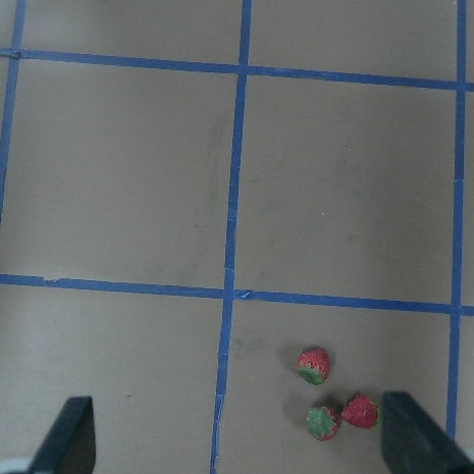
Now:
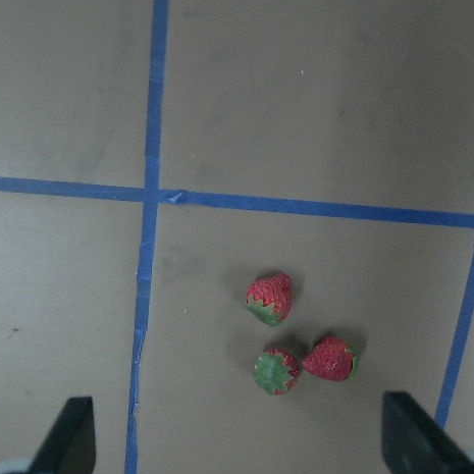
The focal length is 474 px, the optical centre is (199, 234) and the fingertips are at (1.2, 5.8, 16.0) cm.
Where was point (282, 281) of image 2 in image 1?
[322, 352]
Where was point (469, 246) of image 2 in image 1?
[446, 326]
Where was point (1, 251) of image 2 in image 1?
[123, 335]
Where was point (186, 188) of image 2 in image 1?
[252, 288]
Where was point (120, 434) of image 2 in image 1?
out of view
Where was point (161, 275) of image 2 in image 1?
[235, 351]
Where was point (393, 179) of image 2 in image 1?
[388, 281]
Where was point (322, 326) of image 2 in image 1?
[352, 388]
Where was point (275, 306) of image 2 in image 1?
[319, 367]
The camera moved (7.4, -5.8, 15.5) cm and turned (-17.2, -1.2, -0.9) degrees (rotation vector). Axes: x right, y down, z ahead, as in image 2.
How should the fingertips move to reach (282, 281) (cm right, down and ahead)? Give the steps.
Match in image 1: (322, 352)
Lens distortion: small
Without the rotation = (322, 352) rotated by (17.2, 1.2, 0.9) degrees = (328, 210)
Disparity in y = 210 - 281 = -71 px
Pixels from centre = 210 - 234 = -24 px
Depth = (focal length * move down - pixels from centre * move ahead) / disparity = (474 * (-5.8) - (-24) * 15.5) / (-71) = (-2749.2 - (-372)) / (-71) = -2377.2 / (-71) = 33.5 cm
Right of the camera = (x - centre x) * depth / focal length = (282 - 199) * 33.5 / 474 = 5.9 cm
Down from the camera = (y - centre y) * depth / focal length = (281 - 234) * 33.5 / 474 = 3.3 cm
From the fingertips = (right, down, depth) - fingertips = (5.9, 3.3, 33.5) - (1.2, 5.8, 16.0) = (4.7, -2.5, 17.5) cm
Between the fingers? no
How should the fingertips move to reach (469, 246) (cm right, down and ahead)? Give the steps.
Match in image 1: (446, 326)
Lens distortion: small
Without the rotation = (446, 326) rotated by (17.2, 1.2, 0.9) degrees = (455, 187)
Disparity in y = 187 - 246 = -59 px
Pixels from centre = 187 - 234 = -47 px
Depth = (focal length * move down - pixels from centre * move ahead) / disparity = (474 * (-5.8) - (-47) * 15.5) / (-59) = (-2749.2 - (-728.5)) / (-59) = -2020.7 / (-59) = 34.2 cm
Right of the camera = (x - centre x) * depth / focal length = (469 - 199) * 34.2 / 474 = 19.5 cm
Down from the camera = (y - centre y) * depth / focal length = (246 - 234) * 34.2 / 474 = 0.9 cm
From the fingertips = (right, down, depth) - fingertips = (19.5, 0.9, 34.2) - (1.2, 5.8, 16.0) = (18.3, -4.9, 18.2) cm
Between the fingers? no
